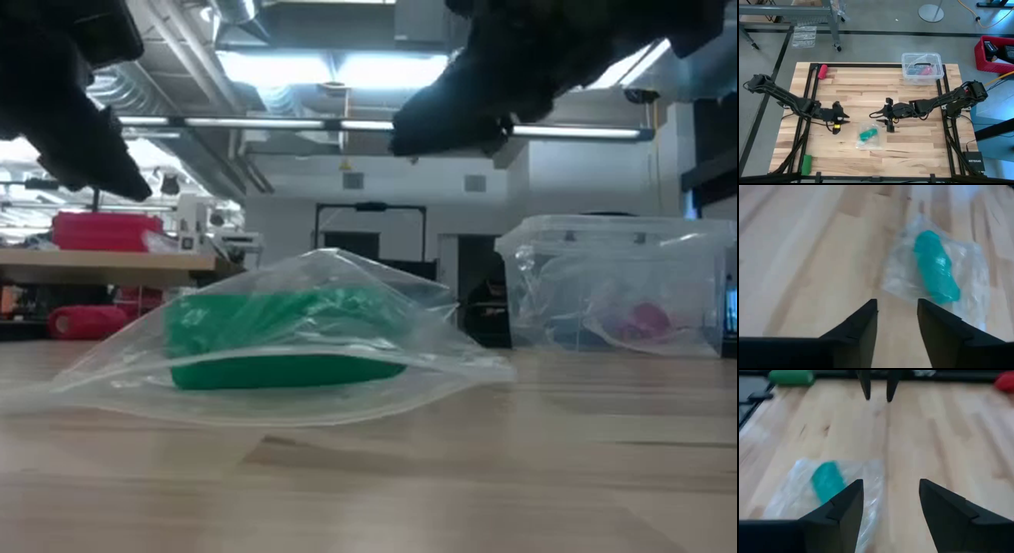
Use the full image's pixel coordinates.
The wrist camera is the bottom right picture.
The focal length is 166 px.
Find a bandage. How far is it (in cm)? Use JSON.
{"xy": [827, 481], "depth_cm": 23.4}
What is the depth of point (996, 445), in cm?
33.4
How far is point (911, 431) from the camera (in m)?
0.356
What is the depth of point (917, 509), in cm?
25.2
